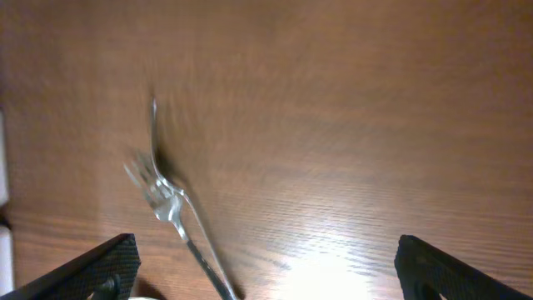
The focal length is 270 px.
(1) To get my fingers lined up with the thin metal utensil near (165, 196), which way and how far do I move sideways?
Solution: Left by 8.1 cm
(2) fingertips to the thin metal utensil near (165, 196), forward component along the gripper's pointing direction only?
Solution: 11.2 cm
